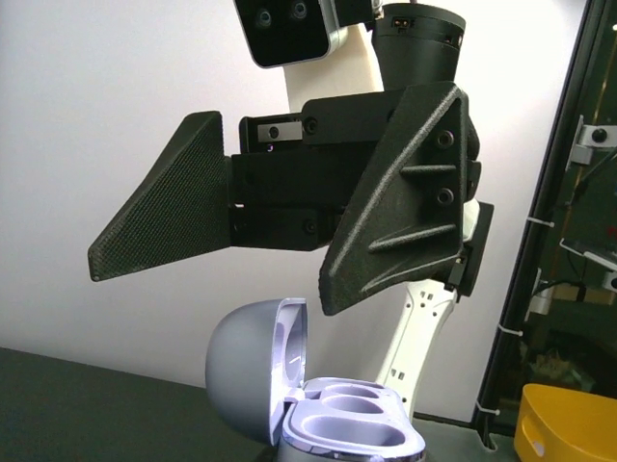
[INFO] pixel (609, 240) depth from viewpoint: 25.6 inches
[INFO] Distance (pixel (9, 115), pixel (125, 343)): 17.5 inches
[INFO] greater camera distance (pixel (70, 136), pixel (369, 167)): Pixel (70, 136)
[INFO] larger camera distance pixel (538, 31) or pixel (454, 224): Pixel (538, 31)
